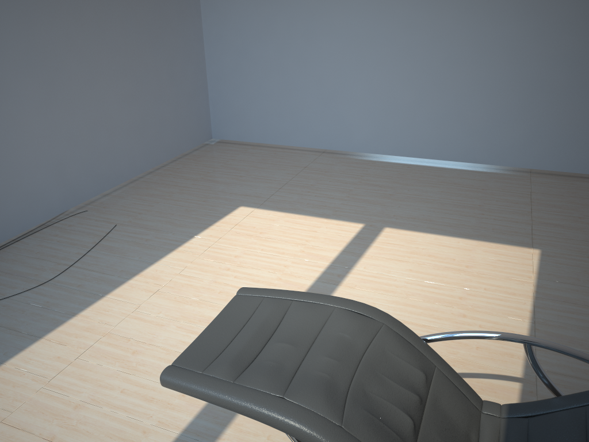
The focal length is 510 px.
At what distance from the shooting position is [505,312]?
10.5ft

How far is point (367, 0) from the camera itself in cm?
550

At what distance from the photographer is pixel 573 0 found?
189 inches

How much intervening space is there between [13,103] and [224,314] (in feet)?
10.2

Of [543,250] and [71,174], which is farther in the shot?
[71,174]

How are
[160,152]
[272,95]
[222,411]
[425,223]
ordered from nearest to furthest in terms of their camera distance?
1. [222,411]
2. [425,223]
3. [160,152]
4. [272,95]

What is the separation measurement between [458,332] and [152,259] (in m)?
2.59

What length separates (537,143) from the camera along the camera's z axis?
17.8 ft

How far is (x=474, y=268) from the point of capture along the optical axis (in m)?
3.69

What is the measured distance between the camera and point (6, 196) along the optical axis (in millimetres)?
4130

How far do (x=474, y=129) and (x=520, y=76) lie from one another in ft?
2.25

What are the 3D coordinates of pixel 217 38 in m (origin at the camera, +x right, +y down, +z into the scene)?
(-0.96, -2.27, 6.34)

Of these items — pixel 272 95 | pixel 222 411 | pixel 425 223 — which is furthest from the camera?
pixel 272 95

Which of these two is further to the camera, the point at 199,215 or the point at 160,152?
the point at 160,152

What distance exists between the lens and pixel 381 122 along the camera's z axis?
5.97 m

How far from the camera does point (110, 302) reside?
3388 mm

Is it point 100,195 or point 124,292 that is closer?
point 124,292

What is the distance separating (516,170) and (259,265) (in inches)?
132

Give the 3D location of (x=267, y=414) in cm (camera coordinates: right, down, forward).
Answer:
(-8, 58, 154)

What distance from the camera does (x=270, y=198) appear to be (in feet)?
16.4

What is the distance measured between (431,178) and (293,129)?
1.90 meters

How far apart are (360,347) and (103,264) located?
8.58 ft

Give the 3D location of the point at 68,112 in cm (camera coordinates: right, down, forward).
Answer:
(-204, -98, 460)
